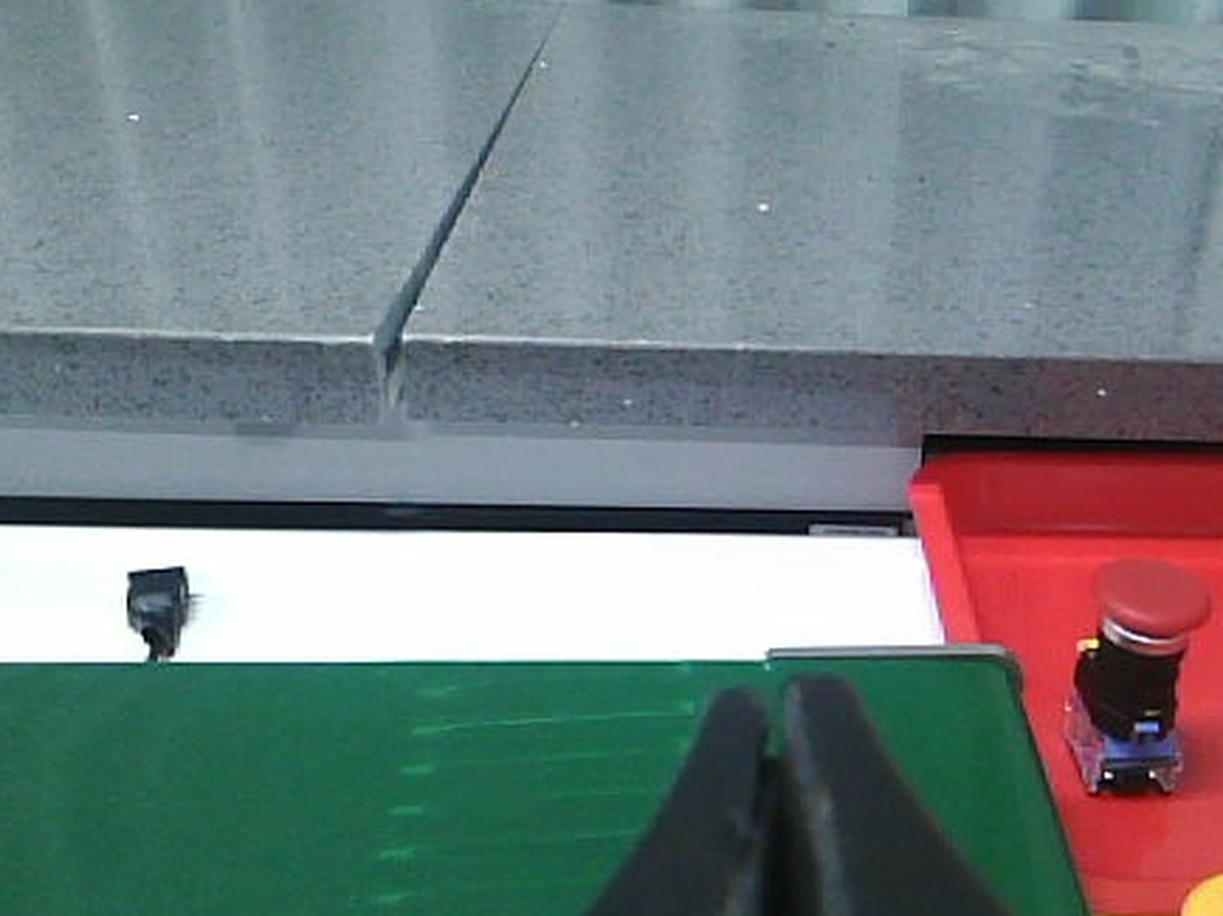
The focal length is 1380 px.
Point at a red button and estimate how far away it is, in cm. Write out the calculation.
Pixel: (1151, 598)
Opposite edges: (1097, 598), (1207, 598)
Span in the image = 1207 - 1097 = 110 px
Real span ≈ 3.5 cm
Distance from the camera = focal length · real span / span in the image = 1380 · 3.5 / 110 = 43.9 cm
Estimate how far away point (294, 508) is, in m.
0.606
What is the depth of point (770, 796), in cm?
9.2
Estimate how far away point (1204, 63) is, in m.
1.018
